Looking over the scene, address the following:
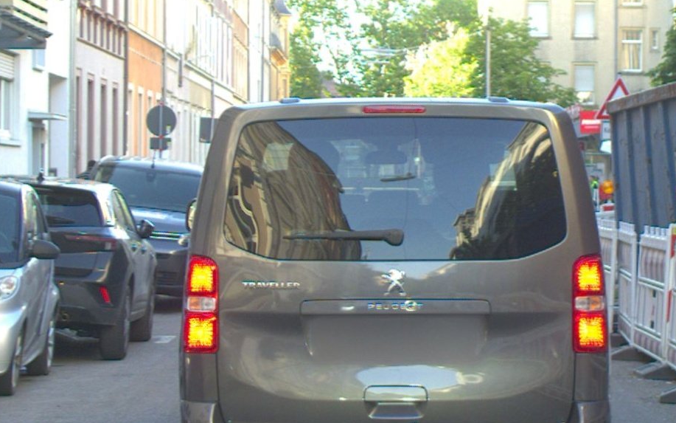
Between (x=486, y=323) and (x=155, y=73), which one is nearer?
(x=486, y=323)

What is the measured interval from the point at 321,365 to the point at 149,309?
1201cm

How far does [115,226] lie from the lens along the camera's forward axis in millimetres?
21524

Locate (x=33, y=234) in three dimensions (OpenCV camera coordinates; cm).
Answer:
(-241, 18, 1998)

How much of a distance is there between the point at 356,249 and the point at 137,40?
46.4 meters

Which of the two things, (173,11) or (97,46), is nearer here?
(97,46)

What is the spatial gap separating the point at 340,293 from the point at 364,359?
0.28 meters

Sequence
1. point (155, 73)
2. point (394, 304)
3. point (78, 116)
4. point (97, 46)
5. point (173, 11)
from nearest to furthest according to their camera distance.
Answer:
point (394, 304)
point (78, 116)
point (97, 46)
point (155, 73)
point (173, 11)

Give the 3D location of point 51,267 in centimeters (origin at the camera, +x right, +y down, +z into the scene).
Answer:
(-214, 41, 1880)

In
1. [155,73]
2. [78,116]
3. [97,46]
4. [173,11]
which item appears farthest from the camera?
[173,11]

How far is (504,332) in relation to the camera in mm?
10110

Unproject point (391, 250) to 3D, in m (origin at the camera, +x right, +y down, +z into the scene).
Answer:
(0.22, 0.15, 10.09)

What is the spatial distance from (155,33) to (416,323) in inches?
2009

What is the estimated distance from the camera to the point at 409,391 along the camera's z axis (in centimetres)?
1013

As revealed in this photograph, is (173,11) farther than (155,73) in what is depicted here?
Yes

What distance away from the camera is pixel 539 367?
10.1m

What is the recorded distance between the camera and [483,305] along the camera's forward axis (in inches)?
397

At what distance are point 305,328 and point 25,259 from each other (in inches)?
337

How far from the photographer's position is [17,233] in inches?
741

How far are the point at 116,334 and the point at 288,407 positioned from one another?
11752mm

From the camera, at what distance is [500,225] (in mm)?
10122

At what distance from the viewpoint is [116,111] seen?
52635 mm

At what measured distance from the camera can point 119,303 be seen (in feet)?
68.6
